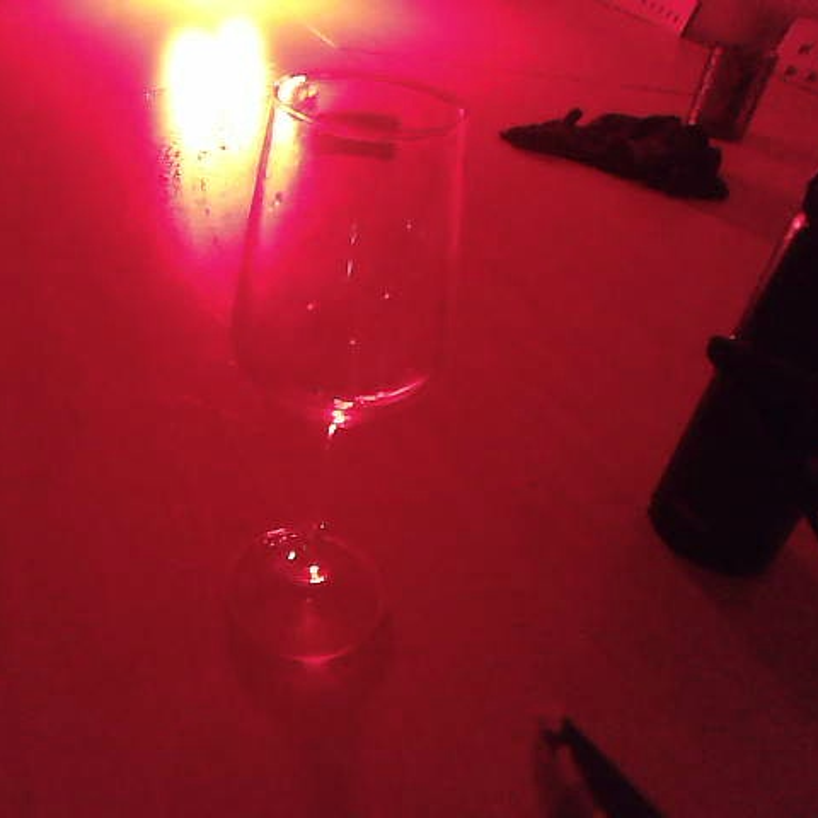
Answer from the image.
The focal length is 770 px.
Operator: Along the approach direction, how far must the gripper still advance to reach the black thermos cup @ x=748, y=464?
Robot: roughly 9.4 inches
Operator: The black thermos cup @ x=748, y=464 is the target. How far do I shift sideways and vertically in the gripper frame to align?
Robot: right: 8.2 inches / down: 4.5 inches
